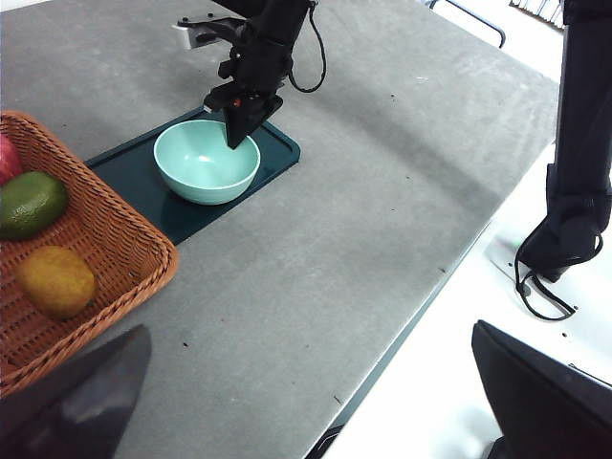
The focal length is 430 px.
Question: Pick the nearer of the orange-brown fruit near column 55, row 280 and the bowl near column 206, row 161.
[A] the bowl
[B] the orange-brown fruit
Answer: B

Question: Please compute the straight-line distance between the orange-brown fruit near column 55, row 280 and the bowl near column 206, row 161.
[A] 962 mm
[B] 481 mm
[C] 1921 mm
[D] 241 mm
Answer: D

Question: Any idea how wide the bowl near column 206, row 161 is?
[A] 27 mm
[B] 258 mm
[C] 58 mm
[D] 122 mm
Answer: D

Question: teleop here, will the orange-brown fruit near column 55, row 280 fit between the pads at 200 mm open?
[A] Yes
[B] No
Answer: A

